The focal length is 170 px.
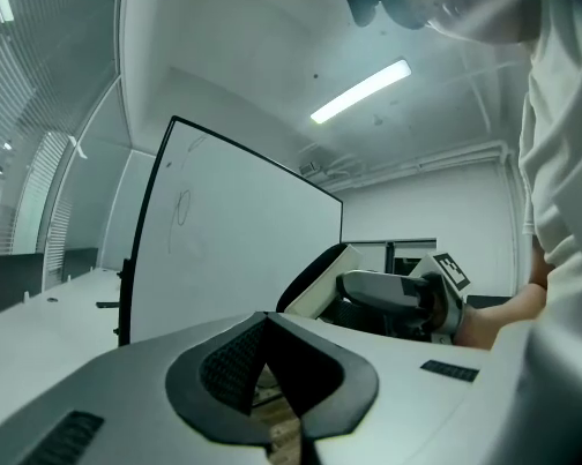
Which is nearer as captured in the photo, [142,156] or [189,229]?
[189,229]

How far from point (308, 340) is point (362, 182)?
3.45m

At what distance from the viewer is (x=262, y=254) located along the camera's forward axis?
0.79 meters

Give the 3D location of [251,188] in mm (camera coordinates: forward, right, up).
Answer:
(758, -178, 200)

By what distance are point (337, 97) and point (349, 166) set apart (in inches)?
65.43

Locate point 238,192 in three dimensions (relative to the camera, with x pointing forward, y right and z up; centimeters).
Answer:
(71.3, -22.4, 17.5)

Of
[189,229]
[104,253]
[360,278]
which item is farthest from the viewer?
[104,253]

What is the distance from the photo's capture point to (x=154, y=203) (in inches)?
18.75

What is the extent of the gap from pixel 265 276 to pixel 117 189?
2.33 metres

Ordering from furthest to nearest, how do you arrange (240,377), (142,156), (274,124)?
(274,124), (142,156), (240,377)

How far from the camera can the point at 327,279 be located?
0.17 metres

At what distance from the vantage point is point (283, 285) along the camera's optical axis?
2.867 feet

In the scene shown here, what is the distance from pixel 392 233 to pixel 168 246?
3.21m

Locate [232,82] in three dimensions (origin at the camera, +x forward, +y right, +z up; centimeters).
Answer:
(201.8, -80.9, 227.7)

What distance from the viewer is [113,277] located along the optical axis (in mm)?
1221

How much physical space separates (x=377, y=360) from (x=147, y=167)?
2.74 meters

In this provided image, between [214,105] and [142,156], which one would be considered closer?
[142,156]

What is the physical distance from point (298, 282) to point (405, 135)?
119.85 inches

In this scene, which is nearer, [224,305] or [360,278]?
[360,278]

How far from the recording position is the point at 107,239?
1.47 metres

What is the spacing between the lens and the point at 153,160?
1812mm

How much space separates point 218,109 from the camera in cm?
216.5

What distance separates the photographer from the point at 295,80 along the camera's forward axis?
2.00 meters
